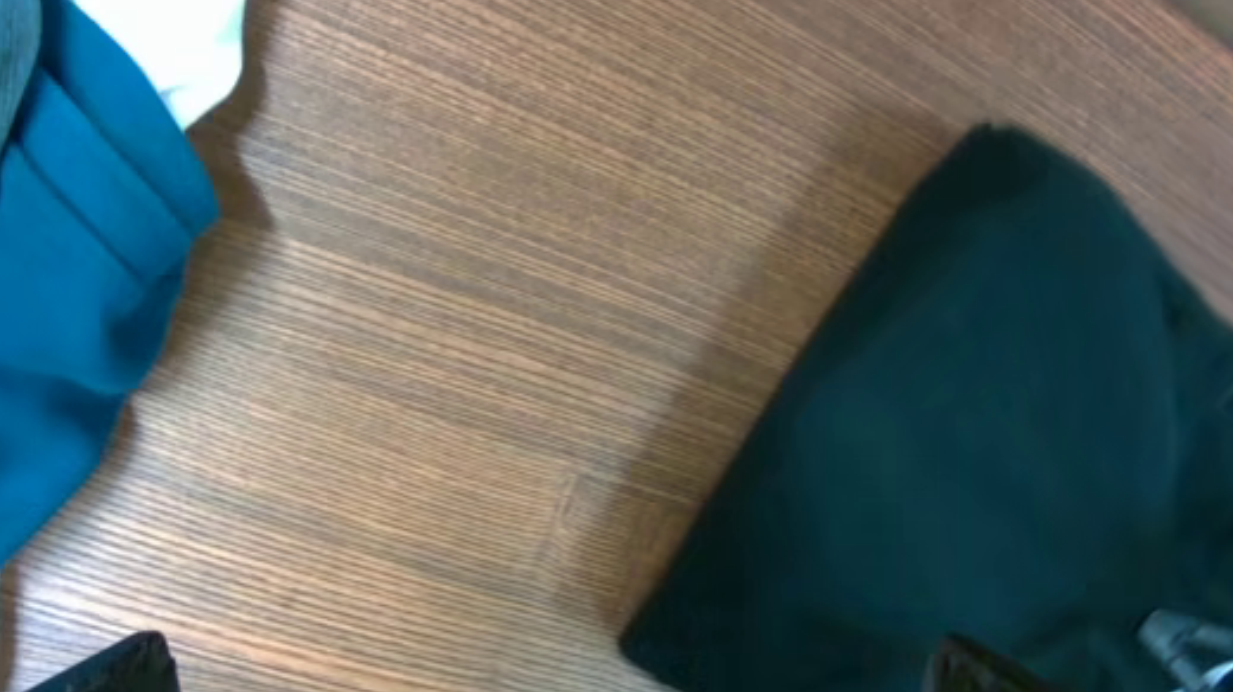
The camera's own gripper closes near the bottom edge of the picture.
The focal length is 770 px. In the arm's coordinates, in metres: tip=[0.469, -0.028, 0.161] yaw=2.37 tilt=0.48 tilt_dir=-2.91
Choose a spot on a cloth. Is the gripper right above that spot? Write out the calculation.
Cloth: at (1020, 472)
Spot straight below the gripper: (413, 472)
Offset right in the image ≈ 0.252 m
Offset up in the image ≈ -0.007 m
Image right, in the arm's axes = (cos(yaw), sin(yaw)) = (cos(2.37), sin(2.37)) = (-0.717, 0.697)
Image up, in the arm's axes = (-sin(yaw), cos(yaw)) = (-0.697, -0.717)
Move = offset right × image right + offset up × image up = 0.252 × (-0.717, 0.697) + (-0.007) × (-0.697, -0.717) = (-0.176, 0.181) m
Goal = tip + move = (0.469, -0.028) + (-0.176, 0.181) = (0.293, 0.153) m
Distance to move = √((-0.176)² + 0.181²) = 0.252 m
Lined up (within 0.02 m)? 0.252 ≥ 0.02, so no
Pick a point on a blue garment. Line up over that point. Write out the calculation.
Blue garment: at (50, 335)
Spot straight below the gripper: (413, 472)
Offset right in the image ≈ -0.094 m
Offset up in the image ≈ 0.044 m
Image right, in the arm's axes = (cos(yaw), sin(yaw)) = (cos(2.37), sin(2.37)) = (-0.717, 0.697)
Image up, in the arm's axes = (-sin(yaw), cos(yaw)) = (-0.697, -0.717)
Move = offset right × image right + offset up × image up = -0.094 × (-0.717, 0.697) + 0.044 × (-0.697, -0.717) = (0.037, -0.097) m
Goal = tip + move = (0.469, -0.028) + (0.037, -0.097) = (0.506, -0.125) m
Distance to move = √(0.037² + (-0.097)²) = 0.104 m
Lined up to begin with (within 0.02 m)? 0.104 ≥ 0.02, so no
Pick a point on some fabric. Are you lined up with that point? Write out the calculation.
Fabric: at (171, 15)
Spot straight below the gripper: (413, 472)
Offset right in the image ≈ -0.068 m
Offset up in the image ≈ 0.133 m
Image right, in the arm's axes = (cos(yaw), sin(yaw)) = (cos(2.37), sin(2.37)) = (-0.717, 0.697)
Image up, in the arm's axes = (-sin(yaw), cos(yaw)) = (-0.697, -0.717)
Move = offset right × image right + offset up × image up = -0.068 × (-0.717, 0.697) + 0.133 × (-0.697, -0.717) = (-0.044, -0.143) m
Goal = tip + move = (0.469, -0.028) + (-0.044, -0.143) = (0.425, -0.171) m
Distance to move = √((-0.044)² + (-0.143)²) = 0.150 m
Lined up (within 0.02 m)? 0.150 ≥ 0.02, so no
